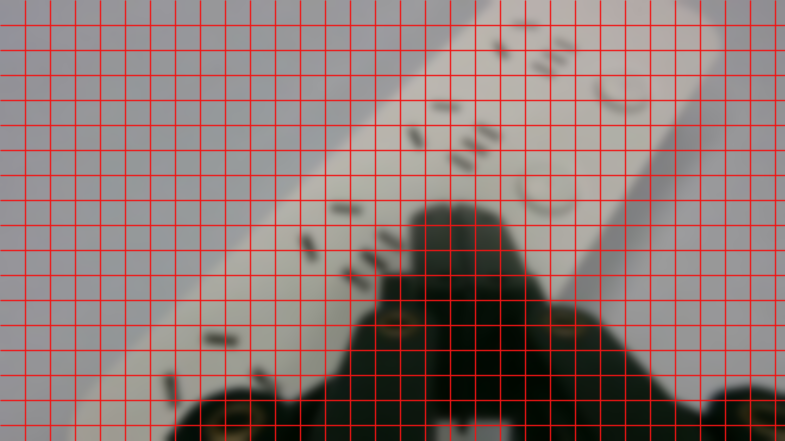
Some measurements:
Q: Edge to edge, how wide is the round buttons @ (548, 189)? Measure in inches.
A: Just about 0.6 inches.
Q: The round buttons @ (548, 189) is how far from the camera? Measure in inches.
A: Depth: 5.0 inches.
